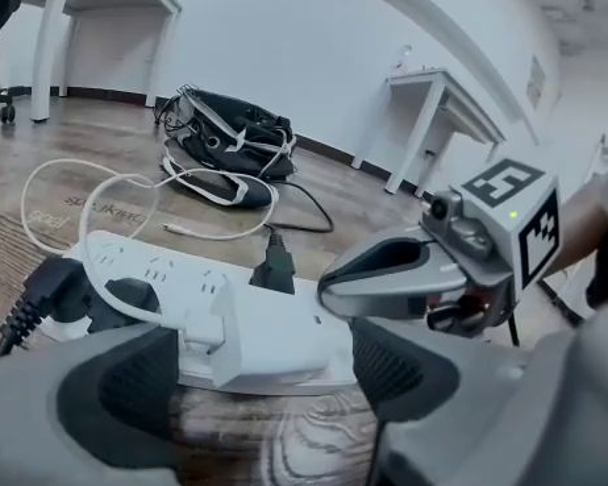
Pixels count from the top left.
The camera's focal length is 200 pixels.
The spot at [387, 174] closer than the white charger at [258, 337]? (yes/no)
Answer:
No.
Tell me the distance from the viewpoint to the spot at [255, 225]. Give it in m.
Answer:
0.280
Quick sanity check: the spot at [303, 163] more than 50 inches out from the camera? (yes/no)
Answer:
No.
